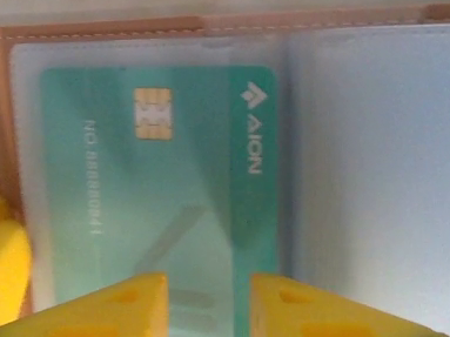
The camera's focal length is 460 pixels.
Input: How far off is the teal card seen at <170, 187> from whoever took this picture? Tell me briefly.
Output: Roughly 101 mm from the viewpoint.
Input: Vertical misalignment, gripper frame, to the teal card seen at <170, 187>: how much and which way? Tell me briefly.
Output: 16 mm up in the tool frame.
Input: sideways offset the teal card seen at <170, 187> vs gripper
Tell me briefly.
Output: Around 8 mm left.
